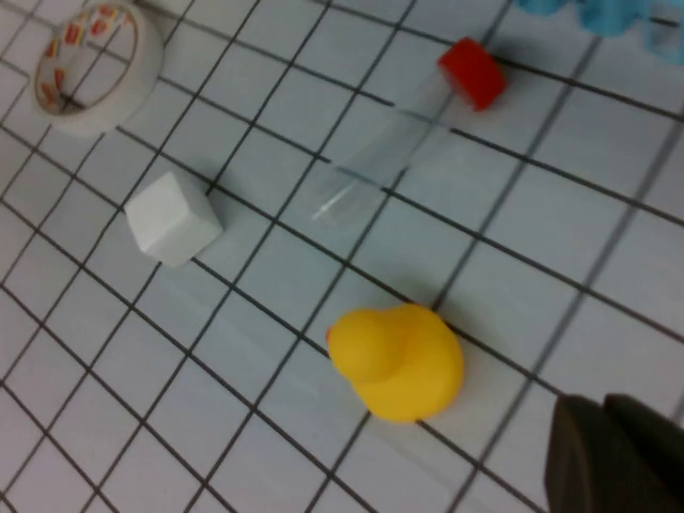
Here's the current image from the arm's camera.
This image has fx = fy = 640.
1. What's the depth of point (307,449) in this frame? No need to be exact.
Estimated at 32cm.
2. In this image, is point (435,139) over 10cm away from the camera?
yep
3. Measure point (674,220) to point (435,139), straight line. No need to be exact.
12cm
